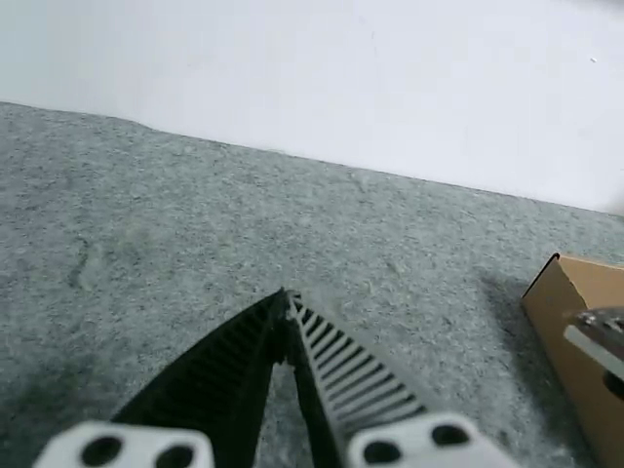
i need the depth for the spot at (358,326)
Options: 0.128 metres | 0.277 metres

0.277 metres

Which one is closer to the lens, the spot at (54,86) or the spot at (72,201), in this image?
Options: the spot at (72,201) | the spot at (54,86)

the spot at (72,201)

For this image, determine the depth of the spot at (315,52).
Options: 0.786 metres | 1.570 metres | 0.393 metres | 3.136 metres

0.393 metres

